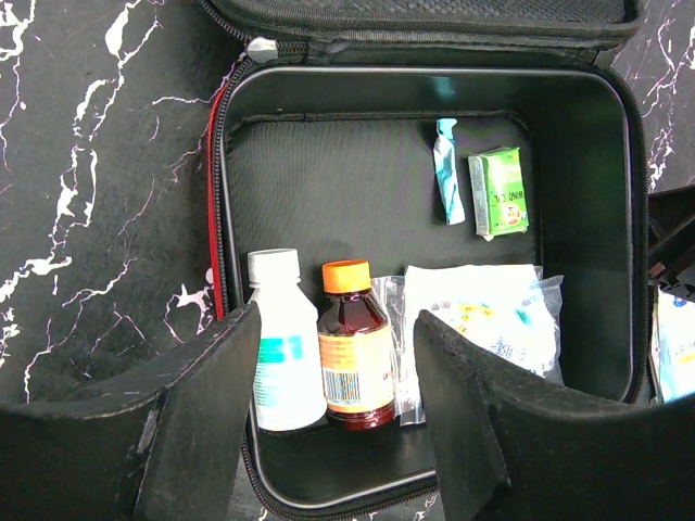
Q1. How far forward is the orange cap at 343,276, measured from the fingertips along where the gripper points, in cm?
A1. 7.4 centimeters

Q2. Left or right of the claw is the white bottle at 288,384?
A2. left

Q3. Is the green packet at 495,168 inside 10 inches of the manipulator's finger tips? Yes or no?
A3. yes

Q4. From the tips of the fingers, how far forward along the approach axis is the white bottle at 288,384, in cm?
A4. 1.8 centimeters

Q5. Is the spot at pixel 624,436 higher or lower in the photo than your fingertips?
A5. lower

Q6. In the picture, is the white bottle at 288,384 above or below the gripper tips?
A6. below

